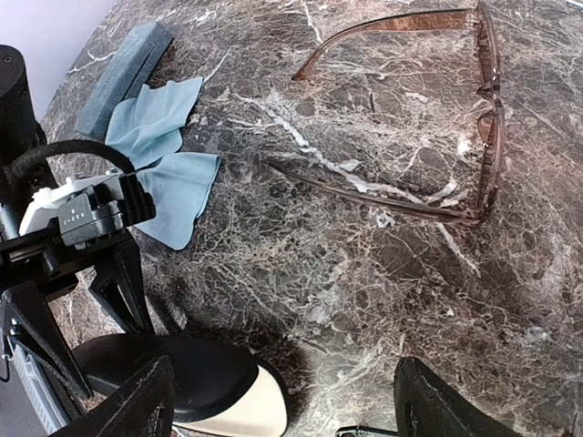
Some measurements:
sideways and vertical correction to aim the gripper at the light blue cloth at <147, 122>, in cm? left 14.3 cm, up 5.1 cm
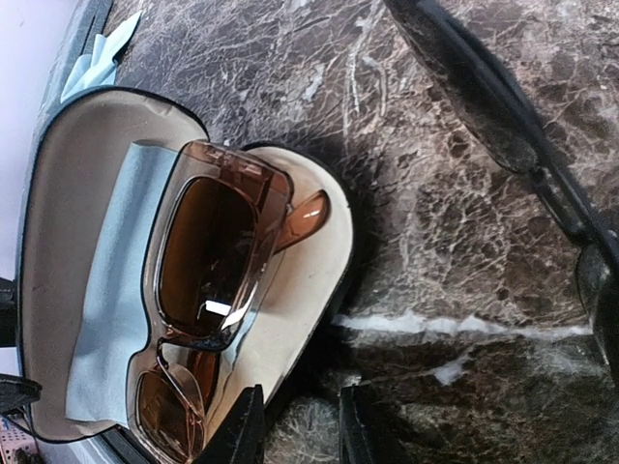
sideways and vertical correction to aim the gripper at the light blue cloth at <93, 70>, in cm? left 19.9 cm, up 12.0 cm
